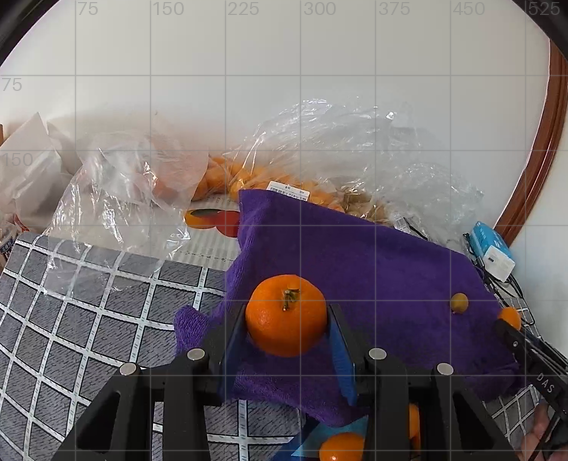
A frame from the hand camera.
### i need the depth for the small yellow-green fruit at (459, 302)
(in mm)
223 mm

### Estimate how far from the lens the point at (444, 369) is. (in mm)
58 mm

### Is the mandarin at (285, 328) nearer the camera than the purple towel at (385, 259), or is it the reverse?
The mandarin

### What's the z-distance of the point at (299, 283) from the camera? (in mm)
112 mm

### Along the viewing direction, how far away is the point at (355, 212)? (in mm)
326 mm

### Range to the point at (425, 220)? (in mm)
335 mm

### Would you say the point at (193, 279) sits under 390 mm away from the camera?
Yes

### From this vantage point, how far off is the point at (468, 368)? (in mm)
163 mm

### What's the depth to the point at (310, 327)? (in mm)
99 mm

